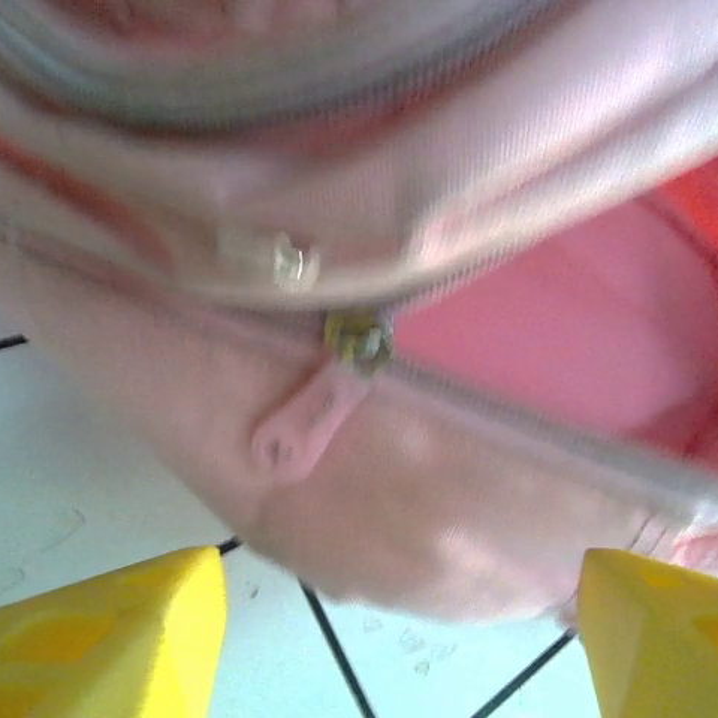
Which way in the image, up or down, should the robot move the backpack at (371, 223) to put it at the zip slider at (292, 440)?

down

Would the zip slider at (292, 440) need to be moved right to sit directly in line with the unmoving gripper? Write 1 for yes and 0 for no.

1

